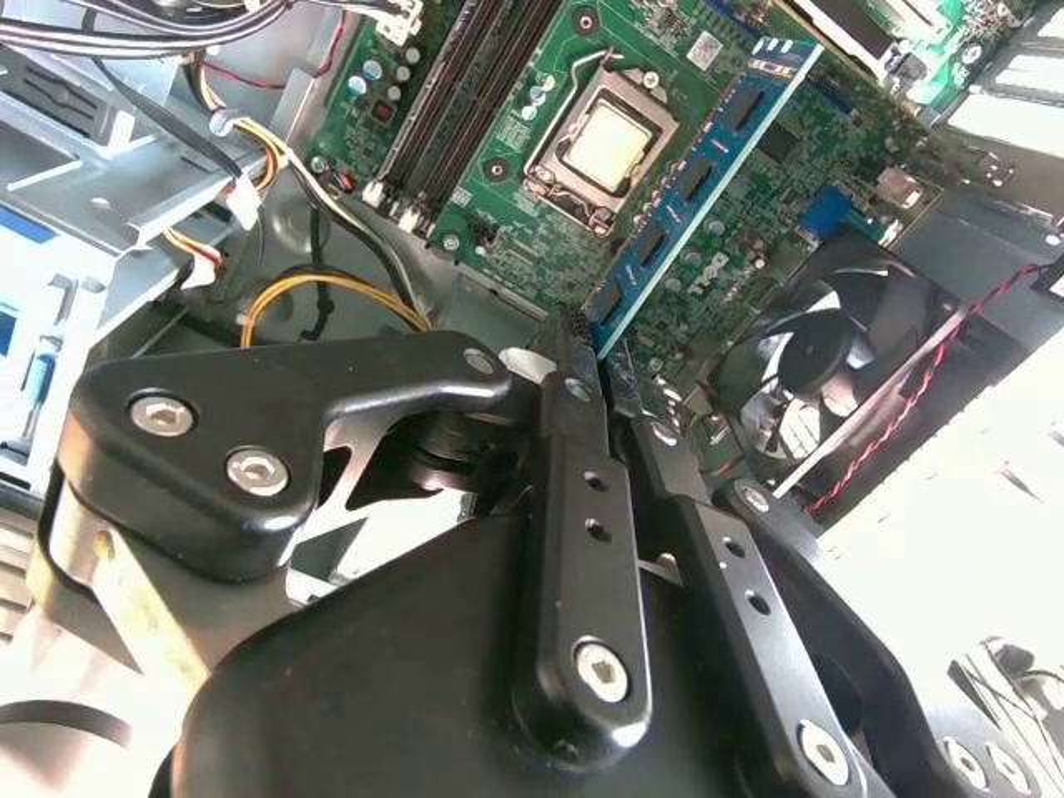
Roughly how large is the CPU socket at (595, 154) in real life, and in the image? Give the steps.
True size: about 6.9 cm
Edge pixels: (560, 208), (646, 78)
Size in pixels = sqrt((646 - 560)^2 + (208 - 78)^2) = 156 px
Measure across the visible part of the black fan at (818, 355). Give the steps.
True size: about 8.9 cm
Edge pixels: (747, 438), (900, 261)
Size in pixels = sqrt((900 - 747)^2 + (438 - 261)^2) = 234 px
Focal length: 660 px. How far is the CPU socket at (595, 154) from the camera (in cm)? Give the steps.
Distance = focal length * true size / size in pixels = 660 * 6.9 / 156 = 29.2 cm
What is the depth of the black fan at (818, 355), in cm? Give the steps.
Distance = focal length * true size / size in pixels = 660 * 8.9 / 234 = 25.1 cm
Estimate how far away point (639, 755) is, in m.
0.07
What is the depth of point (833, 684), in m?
0.09
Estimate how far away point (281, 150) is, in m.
0.30
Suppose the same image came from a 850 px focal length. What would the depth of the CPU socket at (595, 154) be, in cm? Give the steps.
Distance = focal length * true size / size in pixels = 850 * 6.9 / 156 = 37.6 cm
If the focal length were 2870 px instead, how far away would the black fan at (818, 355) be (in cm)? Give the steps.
Distance = focal length * true size / size in pixels = 2870 * 8.9 / 234 = 109.2 cm
